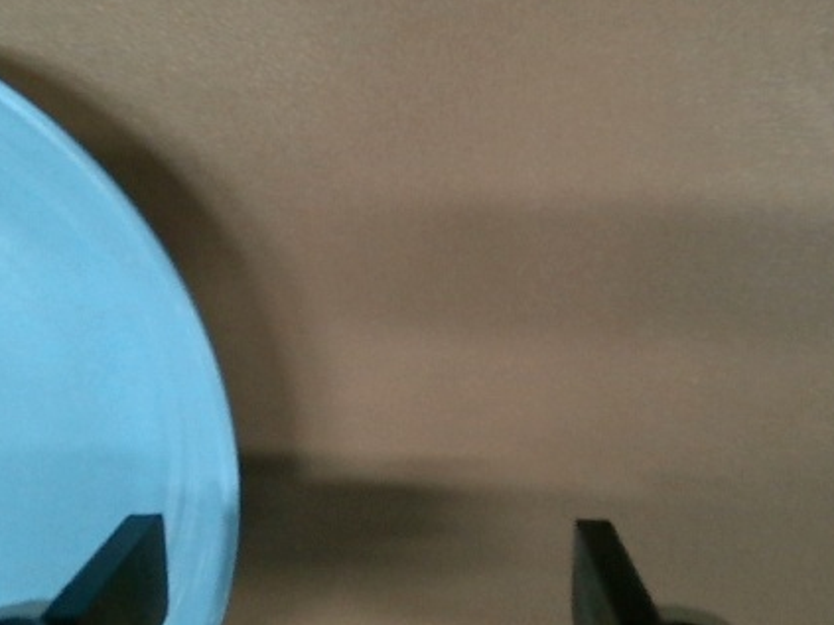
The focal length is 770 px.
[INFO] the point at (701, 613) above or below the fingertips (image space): below
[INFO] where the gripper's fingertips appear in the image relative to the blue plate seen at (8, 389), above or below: below
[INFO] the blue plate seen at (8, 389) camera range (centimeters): 17
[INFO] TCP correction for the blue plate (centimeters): 8 left / 3 up
